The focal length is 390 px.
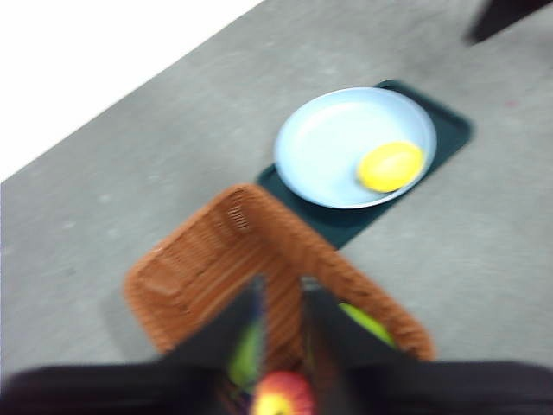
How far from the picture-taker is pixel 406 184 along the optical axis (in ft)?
1.568

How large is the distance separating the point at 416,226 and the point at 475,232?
0.063 metres

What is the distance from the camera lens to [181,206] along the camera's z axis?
1.861 feet

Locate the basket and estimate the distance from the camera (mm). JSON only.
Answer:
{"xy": [200, 260], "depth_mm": 487}

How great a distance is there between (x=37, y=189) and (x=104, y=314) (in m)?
0.299

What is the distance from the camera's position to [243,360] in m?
0.089

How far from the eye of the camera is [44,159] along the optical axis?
703 mm

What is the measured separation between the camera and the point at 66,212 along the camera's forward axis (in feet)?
2.032

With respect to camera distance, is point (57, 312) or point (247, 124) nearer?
point (57, 312)

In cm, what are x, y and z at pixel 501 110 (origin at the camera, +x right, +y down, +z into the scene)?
(28.9, -12.9, 52.1)

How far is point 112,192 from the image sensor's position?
618 mm

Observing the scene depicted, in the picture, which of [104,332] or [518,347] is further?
[104,332]

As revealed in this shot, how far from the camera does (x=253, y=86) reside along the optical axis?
2.201 ft

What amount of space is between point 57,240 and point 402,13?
2.199ft

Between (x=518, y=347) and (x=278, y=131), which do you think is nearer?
(x=518, y=347)

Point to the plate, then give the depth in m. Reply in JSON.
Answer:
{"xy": [328, 147], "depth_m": 0.556}

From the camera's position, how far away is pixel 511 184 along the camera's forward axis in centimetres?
46.2

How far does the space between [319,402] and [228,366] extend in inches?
1.37

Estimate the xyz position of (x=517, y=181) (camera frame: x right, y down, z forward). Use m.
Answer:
(0.274, -0.030, 0.462)
